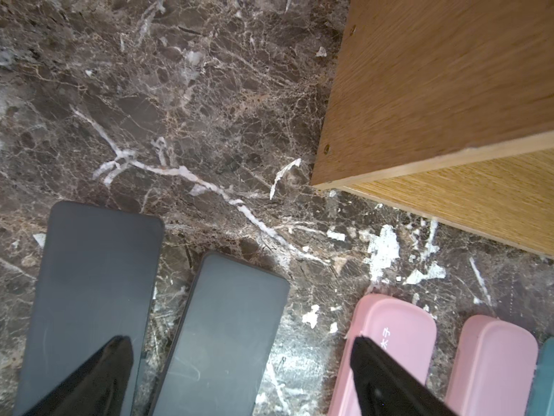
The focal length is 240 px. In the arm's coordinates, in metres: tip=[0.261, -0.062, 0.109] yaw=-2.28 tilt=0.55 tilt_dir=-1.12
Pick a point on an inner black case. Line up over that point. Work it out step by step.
Inner black case: at (224, 326)
Spot straight below the gripper: (216, 295)
Error right in the image: about 0.006 m
Error up in the image: about -0.021 m
Image right, in the arm's axes = (cos(yaw), sin(yaw)) = (cos(-2.28), sin(-2.28)) = (-0.651, -0.759)
Image up, in the arm's axes = (-sin(yaw), cos(yaw)) = (0.759, -0.651)
Move = error right * image right + error up * image up = 0.006 * (-0.651, -0.759) + (-0.021) * (0.759, -0.651) = (-0.020, 0.009) m
Target = tip + move = (0.261, -0.062) + (-0.020, 0.009) = (0.241, -0.053) m
Distance to move = sqrt((-0.020)^2 + 0.009^2) = 0.022 m
Already lined up (within 0.02 m)? 0.022 >= 0.02, so no
